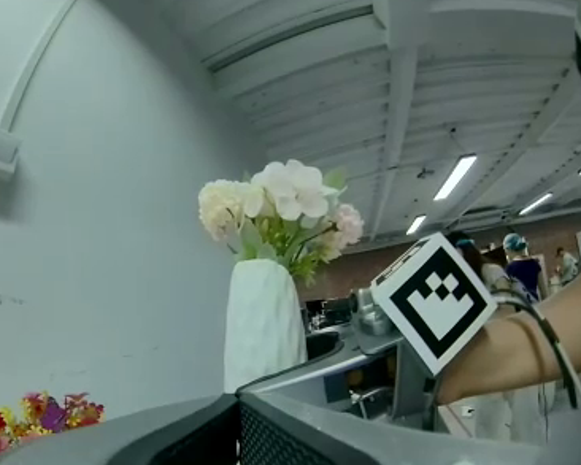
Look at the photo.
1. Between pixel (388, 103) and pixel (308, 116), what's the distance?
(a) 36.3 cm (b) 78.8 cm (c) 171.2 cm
(b) 78.8 cm
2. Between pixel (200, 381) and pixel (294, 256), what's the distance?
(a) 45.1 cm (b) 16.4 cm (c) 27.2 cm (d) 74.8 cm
(d) 74.8 cm
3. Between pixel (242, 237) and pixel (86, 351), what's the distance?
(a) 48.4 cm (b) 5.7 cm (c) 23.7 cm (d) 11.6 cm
(a) 48.4 cm
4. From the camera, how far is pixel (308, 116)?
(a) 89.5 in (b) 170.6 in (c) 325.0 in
(a) 89.5 in
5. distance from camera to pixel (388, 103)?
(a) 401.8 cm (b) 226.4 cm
(b) 226.4 cm
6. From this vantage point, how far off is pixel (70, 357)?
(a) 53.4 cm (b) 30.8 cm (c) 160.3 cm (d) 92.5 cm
(b) 30.8 cm
